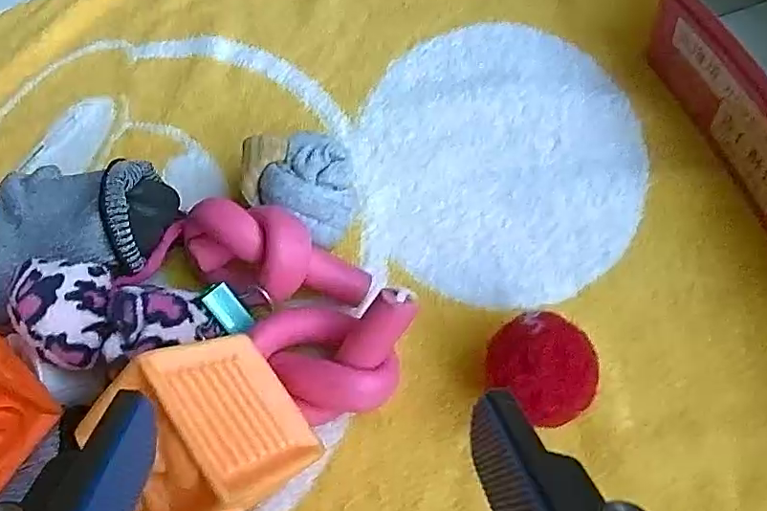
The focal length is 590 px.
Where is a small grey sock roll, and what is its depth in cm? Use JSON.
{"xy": [310, 172], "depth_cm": 23.5}
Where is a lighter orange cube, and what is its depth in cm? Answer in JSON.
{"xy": [214, 426], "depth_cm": 17.3}
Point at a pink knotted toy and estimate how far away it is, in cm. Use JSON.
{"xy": [313, 283], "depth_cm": 23.0}
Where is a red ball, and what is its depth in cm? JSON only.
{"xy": [540, 366], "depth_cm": 17.4}
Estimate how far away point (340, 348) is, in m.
0.212
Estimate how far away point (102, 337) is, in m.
0.213
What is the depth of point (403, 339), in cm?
22.9
